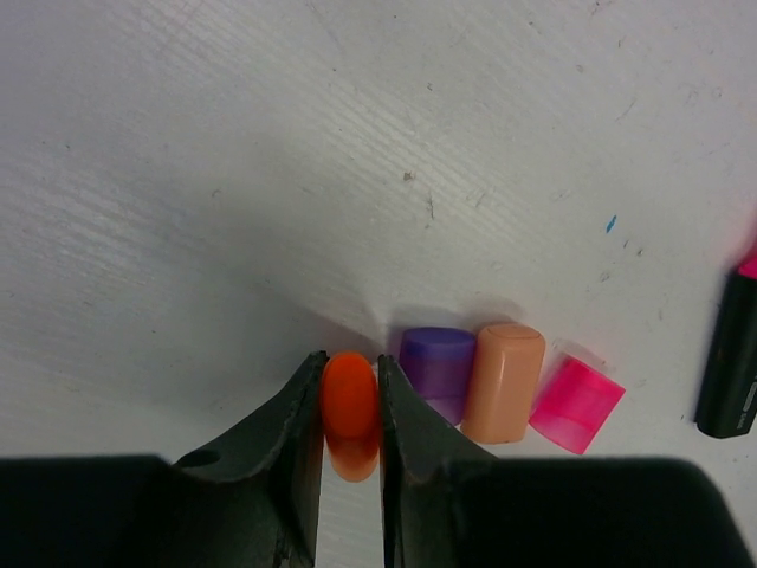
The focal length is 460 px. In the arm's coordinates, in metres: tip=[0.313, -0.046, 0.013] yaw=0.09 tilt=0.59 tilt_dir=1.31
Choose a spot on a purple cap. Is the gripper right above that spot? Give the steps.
Purple cap: pixel (438, 362)
Going straight down, the gripper lands at: (360, 363)
Error right in the image ≈ 0.024 m
Error up in the image ≈ 0.002 m
Image right, in the arm's axes = (cos(yaw), sin(yaw)) = (cos(0.09), sin(0.09)) = (0.996, 0.090)
Image up, in the arm's axes = (-sin(yaw), cos(yaw)) = (-0.090, 0.996)
Move = error right * image right + error up * image up = 0.024 * (0.996, 0.090) + 0.002 * (-0.090, 0.996) = (0.024, 0.004) m
Target = tip + move = (0.313, -0.046) + (0.024, 0.004) = (0.337, -0.042) m
Distance to move = sqrt(0.024^2 + 0.004^2) = 0.024 m
Lined up (within 0.02 m)? 0.024 >= 0.02, so no
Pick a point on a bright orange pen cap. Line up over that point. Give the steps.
Bright orange pen cap: pixel (350, 415)
Going straight down, the gripper lands at: (360, 363)
Error right in the image ≈ -0.008 m
Error up in the image ≈ 0.000 m
Image right, in the arm's axes = (cos(yaw), sin(yaw)) = (cos(0.09), sin(0.09)) = (0.996, 0.090)
Image up, in the arm's axes = (-sin(yaw), cos(yaw)) = (-0.090, 0.996)
Move = error right * image right + error up * image up = -0.008 * (0.996, 0.090) + 0.000 * (-0.090, 0.996) = (-0.008, -0.001) m
Target = tip + move = (0.313, -0.046) + (-0.008, -0.001) = (0.305, -0.047) m
Distance to move = sqrt((-0.008)^2 + (-0.001)^2) = 0.008 m
Lined up before moving (within 0.02 m)? 0.008 < 0.02, so yes
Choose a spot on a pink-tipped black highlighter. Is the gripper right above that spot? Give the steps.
Pink-tipped black highlighter: pixel (731, 367)
Going straight down, the gripper lands at: (360, 363)
Error right in the image ≈ 0.153 m
Error up in the image ≈ -0.016 m
Image right, in the arm's axes = (cos(yaw), sin(yaw)) = (cos(0.09), sin(0.09)) = (0.996, 0.090)
Image up, in the arm's axes = (-sin(yaw), cos(yaw)) = (-0.090, 0.996)
Move = error right * image right + error up * image up = 0.153 * (0.996, 0.090) + (-0.016) * (-0.090, 0.996) = (0.154, -0.002) m
Target = tip + move = (0.313, -0.046) + (0.154, -0.002) = (0.467, -0.048) m
Distance to move = sqrt(0.154^2 + (-0.002)^2) = 0.154 m
Lined up (within 0.02 m)? 0.154 >= 0.02, so no
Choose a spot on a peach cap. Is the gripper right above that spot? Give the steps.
Peach cap: pixel (505, 381)
Going straight down, the gripper lands at: (360, 363)
Error right in the image ≈ 0.046 m
Error up in the image ≈ -0.005 m
Image right, in the arm's axes = (cos(yaw), sin(yaw)) = (cos(0.09), sin(0.09)) = (0.996, 0.090)
Image up, in the arm's axes = (-sin(yaw), cos(yaw)) = (-0.090, 0.996)
Move = error right * image right + error up * image up = 0.046 * (0.996, 0.090) + (-0.005) * (-0.090, 0.996) = (0.046, -0.001) m
Target = tip + move = (0.313, -0.046) + (0.046, -0.001) = (0.359, -0.047) m
Distance to move = sqrt(0.046^2 + (-0.001)^2) = 0.046 m
Lined up (within 0.02 m)? 0.046 >= 0.02, so no
